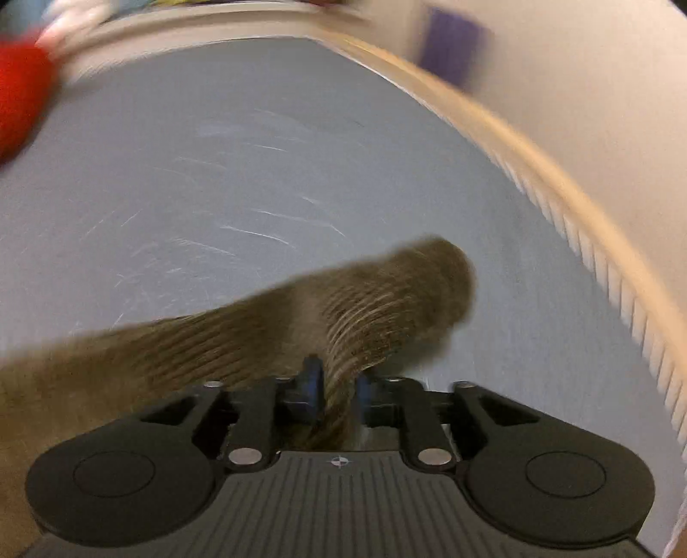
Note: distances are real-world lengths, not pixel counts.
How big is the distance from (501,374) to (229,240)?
0.280 m

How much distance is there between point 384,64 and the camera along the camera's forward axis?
0.671 meters

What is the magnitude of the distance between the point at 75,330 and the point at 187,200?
0.600 feet

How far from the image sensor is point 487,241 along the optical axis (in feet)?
1.169

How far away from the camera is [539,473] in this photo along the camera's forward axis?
0.147 ft

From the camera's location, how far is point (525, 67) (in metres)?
0.629

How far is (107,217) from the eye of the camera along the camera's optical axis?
281 millimetres

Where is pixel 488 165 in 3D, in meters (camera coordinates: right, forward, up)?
(0.257, 0.482, 0.209)

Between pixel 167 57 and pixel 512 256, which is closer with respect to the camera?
pixel 512 256

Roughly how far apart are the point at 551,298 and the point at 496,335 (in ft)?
0.382

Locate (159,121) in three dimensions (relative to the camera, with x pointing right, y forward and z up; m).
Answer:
(-0.298, 0.418, 0.273)

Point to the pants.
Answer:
(343,309)

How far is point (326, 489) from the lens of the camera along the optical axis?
4.8cm

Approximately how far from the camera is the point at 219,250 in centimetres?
28.0

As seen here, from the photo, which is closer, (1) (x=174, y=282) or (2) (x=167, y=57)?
(1) (x=174, y=282)

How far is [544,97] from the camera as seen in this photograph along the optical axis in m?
0.624

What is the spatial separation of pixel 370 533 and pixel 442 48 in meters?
0.991
